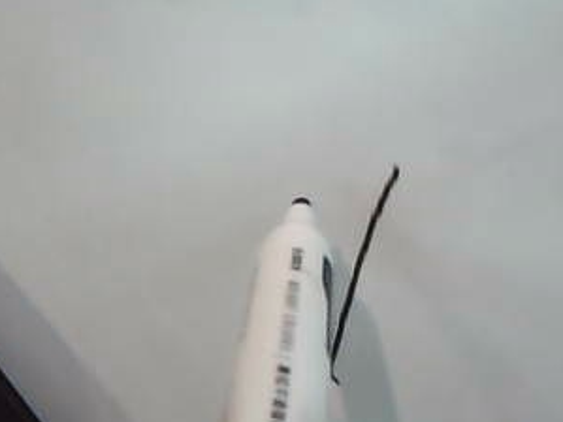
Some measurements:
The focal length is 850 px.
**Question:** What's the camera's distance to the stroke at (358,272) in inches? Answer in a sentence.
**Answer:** The stroke at (358,272) appears at a camera distance of 8.5 inches.

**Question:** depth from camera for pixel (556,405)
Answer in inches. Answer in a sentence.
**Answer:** Pixel (556,405) is at a depth of 7.0 inches.

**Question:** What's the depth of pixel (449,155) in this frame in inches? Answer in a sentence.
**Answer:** The distance between the camera and pixel (449,155) comes out to 7.1 inches.

